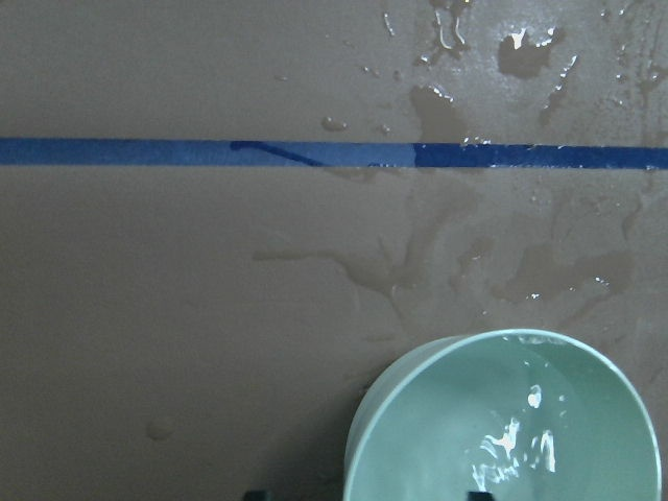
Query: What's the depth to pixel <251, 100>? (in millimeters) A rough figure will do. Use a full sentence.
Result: Looking through the camera, pixel <251, 100> is about 186 mm away.
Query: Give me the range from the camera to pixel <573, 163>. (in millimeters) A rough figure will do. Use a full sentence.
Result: The distance from the camera to pixel <573, 163> is 214 mm.
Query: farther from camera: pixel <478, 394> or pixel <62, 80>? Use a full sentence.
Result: For pixel <478, 394> versus pixel <62, 80>, the deeper object is pixel <478, 394>.
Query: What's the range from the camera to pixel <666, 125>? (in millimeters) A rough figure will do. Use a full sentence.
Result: Pixel <666, 125> appears at a camera distance of 223 mm.
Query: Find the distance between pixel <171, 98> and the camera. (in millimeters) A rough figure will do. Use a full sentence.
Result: In camera coordinates, pixel <171, 98> has a depth of 181 mm.
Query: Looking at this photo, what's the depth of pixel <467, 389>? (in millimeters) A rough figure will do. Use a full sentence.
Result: The z-distance from the camera to pixel <467, 389> is 198 mm.
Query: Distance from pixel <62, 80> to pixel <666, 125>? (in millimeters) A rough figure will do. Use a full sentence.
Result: The distance from pixel <666, 125> to pixel <62, 80> is 256 mm.
